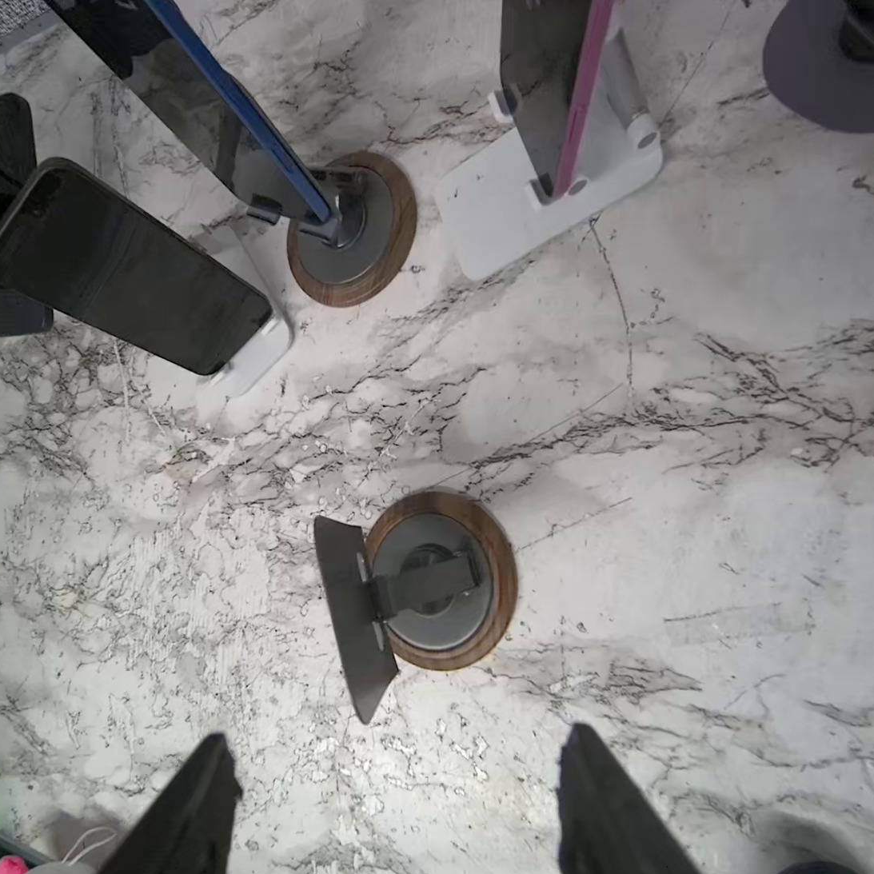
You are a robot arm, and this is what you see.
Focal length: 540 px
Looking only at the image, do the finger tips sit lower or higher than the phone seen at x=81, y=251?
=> lower
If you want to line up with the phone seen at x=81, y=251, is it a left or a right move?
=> left
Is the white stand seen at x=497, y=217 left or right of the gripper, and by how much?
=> right: 7.2 centimetres
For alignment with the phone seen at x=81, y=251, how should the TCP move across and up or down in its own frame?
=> left: 14.7 centimetres / up: 5.2 centimetres
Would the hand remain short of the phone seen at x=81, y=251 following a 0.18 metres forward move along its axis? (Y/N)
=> Y
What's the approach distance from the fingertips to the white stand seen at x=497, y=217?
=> ~26.4 centimetres
